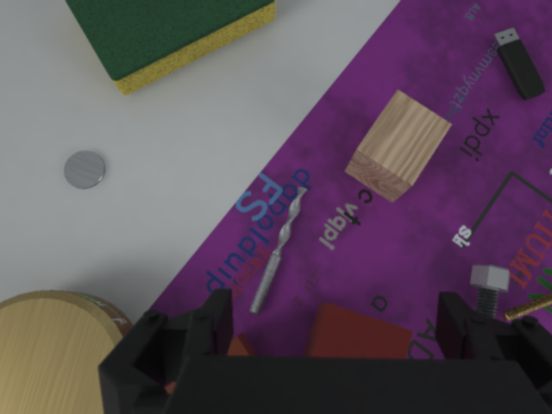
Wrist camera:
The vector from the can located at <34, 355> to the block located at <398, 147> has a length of 0.201 meters.
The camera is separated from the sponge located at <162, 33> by 0.271 meters.
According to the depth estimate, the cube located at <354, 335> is 0.221 meters from the camera.
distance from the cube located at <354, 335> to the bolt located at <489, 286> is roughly 0.087 meters
